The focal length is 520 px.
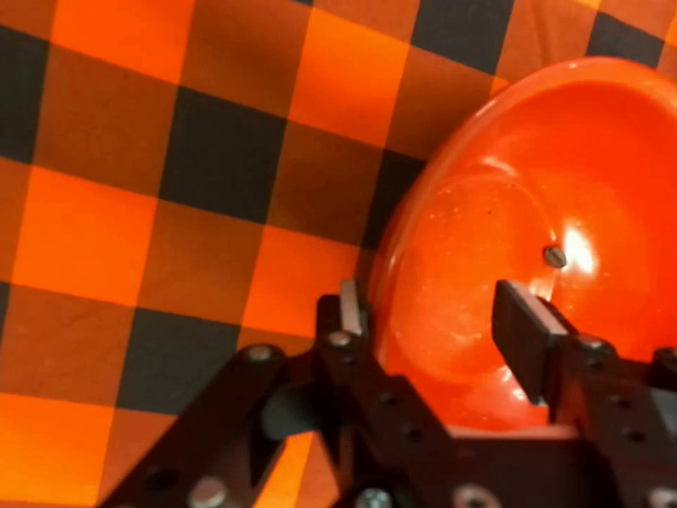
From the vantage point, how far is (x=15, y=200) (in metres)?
0.170

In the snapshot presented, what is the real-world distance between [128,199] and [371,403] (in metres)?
0.125

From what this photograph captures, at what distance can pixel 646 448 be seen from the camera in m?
0.085

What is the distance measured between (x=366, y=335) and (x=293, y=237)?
7.5cm

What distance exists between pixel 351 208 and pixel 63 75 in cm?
10.9

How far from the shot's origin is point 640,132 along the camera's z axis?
6.77 inches

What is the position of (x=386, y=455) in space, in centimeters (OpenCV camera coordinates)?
(0.8, 3.3, 8.5)

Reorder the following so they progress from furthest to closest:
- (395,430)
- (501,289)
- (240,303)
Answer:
(240,303) → (501,289) → (395,430)

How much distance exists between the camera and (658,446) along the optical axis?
0.086 m

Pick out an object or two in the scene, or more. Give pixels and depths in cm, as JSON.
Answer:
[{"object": "orange bowl", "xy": [628, 176], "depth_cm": 18.8}]

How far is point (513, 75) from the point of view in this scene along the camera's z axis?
8.45 inches

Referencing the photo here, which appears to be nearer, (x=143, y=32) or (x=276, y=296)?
(x=143, y=32)

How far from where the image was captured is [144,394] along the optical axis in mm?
196

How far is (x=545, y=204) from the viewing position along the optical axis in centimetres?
20.7

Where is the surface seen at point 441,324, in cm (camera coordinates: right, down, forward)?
(4.1, 2.8, 20.6)

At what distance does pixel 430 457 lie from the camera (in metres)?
0.082

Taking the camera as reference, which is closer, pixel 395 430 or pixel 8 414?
pixel 395 430

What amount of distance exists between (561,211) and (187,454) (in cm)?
17.4
